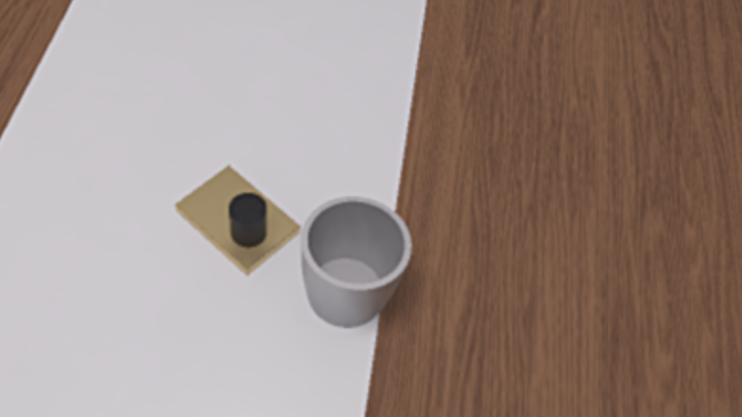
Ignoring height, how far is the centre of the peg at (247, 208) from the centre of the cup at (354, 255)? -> Roughly 80 millimetres.
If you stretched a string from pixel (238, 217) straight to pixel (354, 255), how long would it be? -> Roughly 85 millimetres.
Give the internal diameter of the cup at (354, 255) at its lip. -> Roughly 60 millimetres.
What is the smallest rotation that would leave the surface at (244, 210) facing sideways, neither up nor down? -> Roughly 89°.
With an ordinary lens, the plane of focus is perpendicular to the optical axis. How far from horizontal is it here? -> Roughly 36°.
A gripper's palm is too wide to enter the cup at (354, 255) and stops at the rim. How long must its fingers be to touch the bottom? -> Roughly 61 millimetres.
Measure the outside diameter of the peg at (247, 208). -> Roughly 26 millimetres.
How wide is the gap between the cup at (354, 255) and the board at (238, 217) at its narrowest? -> Roughly 28 millimetres.
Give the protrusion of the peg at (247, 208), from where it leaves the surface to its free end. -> Roughly 29 millimetres.
